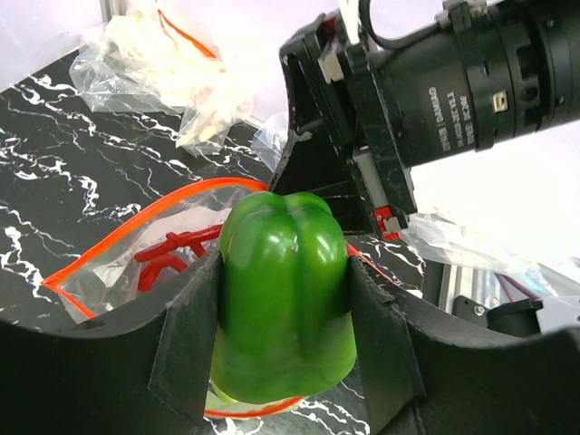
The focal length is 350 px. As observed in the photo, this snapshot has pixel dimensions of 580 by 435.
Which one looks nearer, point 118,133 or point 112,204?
point 112,204

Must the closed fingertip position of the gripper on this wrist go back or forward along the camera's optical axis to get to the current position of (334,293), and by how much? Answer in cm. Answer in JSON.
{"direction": "back", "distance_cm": 2.4}

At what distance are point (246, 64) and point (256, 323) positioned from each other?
56.8cm

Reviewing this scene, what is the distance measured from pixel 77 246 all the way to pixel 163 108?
0.271 metres

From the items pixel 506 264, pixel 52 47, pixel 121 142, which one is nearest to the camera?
pixel 506 264

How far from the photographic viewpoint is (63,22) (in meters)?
0.570

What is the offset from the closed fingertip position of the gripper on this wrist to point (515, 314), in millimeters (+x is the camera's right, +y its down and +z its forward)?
(252, 85, 241)

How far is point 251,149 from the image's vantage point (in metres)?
0.600

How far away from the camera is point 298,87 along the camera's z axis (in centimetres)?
15.3

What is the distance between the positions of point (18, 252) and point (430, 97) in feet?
1.542

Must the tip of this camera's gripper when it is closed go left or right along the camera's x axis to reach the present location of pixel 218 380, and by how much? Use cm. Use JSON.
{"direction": "left", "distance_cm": 2.7}

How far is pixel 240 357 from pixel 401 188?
97mm

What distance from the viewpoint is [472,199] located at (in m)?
0.633

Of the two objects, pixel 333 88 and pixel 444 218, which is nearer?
pixel 333 88

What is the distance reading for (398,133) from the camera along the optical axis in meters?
0.149

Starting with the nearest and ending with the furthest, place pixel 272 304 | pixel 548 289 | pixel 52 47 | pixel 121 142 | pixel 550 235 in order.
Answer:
pixel 272 304 → pixel 548 289 → pixel 121 142 → pixel 52 47 → pixel 550 235

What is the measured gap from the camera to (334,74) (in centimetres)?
13.1

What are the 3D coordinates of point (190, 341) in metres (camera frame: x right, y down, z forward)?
(-0.028, 0.033, 0.097)

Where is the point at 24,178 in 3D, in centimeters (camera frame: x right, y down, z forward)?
(-35.2, -5.5, 46.1)

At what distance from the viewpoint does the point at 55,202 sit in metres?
0.455

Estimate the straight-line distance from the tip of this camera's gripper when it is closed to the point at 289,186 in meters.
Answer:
0.061

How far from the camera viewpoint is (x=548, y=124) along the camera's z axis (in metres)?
0.141

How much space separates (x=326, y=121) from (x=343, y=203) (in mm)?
53

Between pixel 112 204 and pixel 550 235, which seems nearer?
pixel 112 204

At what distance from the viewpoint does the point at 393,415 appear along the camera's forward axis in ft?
0.273

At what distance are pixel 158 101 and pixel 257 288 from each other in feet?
1.791

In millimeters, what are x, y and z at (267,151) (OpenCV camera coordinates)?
(-40, -117, 598)
